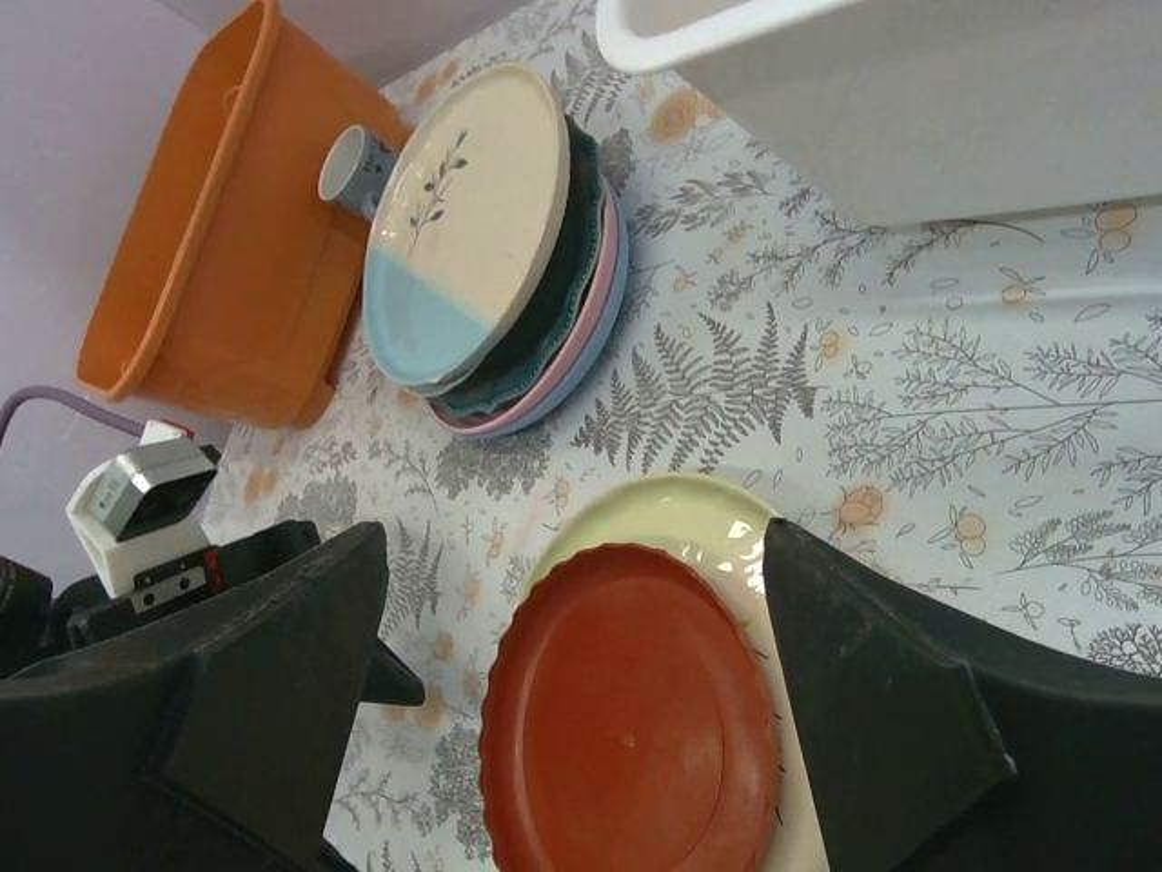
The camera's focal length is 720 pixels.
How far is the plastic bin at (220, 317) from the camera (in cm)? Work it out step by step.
Real size ≈ 33.7 cm
Opposite edges: (193, 411), (315, 44)
Size in the image = √((315 - 193)² + (411 - 44)²) = 387 px
Distance from the camera = focal length · real size / size in the image = 720 · 33.7 / 387 = 62.7 cm
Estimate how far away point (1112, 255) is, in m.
0.27
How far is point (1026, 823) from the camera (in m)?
0.06
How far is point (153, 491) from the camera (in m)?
0.32
